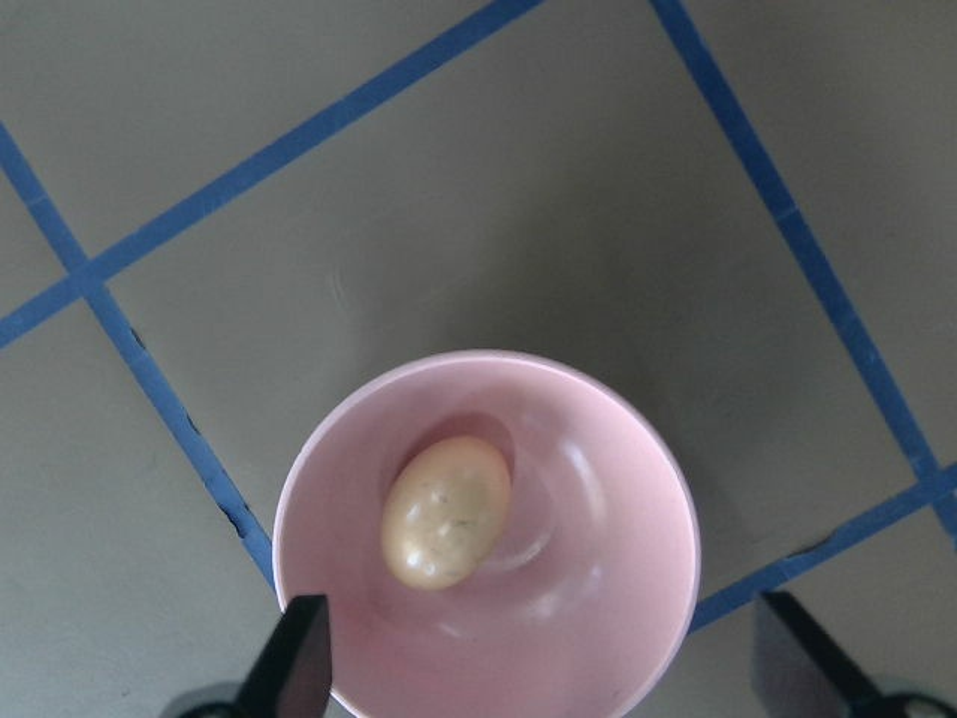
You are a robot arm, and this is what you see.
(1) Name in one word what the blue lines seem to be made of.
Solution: tape
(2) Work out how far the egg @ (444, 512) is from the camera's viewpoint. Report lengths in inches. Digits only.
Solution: 9.6
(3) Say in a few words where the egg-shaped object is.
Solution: inside the pink bowl
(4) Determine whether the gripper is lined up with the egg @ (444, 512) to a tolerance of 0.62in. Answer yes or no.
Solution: No.
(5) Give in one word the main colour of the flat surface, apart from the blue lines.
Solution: gray
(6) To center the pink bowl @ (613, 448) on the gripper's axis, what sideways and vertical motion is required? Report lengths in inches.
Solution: right by 1.3, up by 0.8
